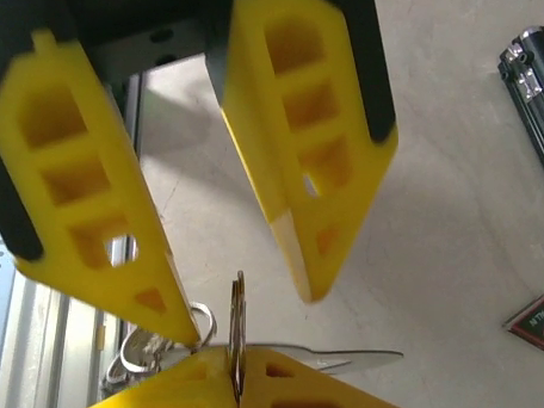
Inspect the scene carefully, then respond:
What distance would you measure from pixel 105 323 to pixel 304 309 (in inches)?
6.77

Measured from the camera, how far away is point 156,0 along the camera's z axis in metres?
0.105

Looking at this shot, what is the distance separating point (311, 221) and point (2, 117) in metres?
0.059

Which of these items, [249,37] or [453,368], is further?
[453,368]

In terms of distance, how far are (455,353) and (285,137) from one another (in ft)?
1.342

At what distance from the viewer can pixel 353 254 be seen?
0.454m

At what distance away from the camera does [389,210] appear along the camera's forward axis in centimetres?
48.3

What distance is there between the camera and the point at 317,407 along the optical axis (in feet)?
0.238

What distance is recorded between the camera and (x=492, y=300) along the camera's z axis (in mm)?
467

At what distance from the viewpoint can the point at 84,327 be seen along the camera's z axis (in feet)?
1.220

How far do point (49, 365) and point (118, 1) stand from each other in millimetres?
338

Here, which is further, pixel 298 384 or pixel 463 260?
pixel 463 260

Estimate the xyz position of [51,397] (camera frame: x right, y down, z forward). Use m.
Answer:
(-0.169, 0.149, 0.346)

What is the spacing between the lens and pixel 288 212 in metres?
0.095

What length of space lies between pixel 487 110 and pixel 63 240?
22.82 inches

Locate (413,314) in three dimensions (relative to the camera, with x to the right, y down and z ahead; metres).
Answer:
(0.129, 0.101, 0.443)

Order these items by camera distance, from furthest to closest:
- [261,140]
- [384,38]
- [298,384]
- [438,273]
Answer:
[384,38], [438,273], [261,140], [298,384]

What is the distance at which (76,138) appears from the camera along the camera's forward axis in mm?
80

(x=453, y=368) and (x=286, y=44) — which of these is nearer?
(x=286, y=44)

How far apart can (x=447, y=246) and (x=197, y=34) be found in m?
0.416

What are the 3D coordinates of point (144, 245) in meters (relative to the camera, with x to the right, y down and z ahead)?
(-0.024, 0.008, 0.085)

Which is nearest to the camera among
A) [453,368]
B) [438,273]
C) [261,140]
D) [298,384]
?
[298,384]

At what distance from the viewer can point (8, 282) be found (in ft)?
1.224
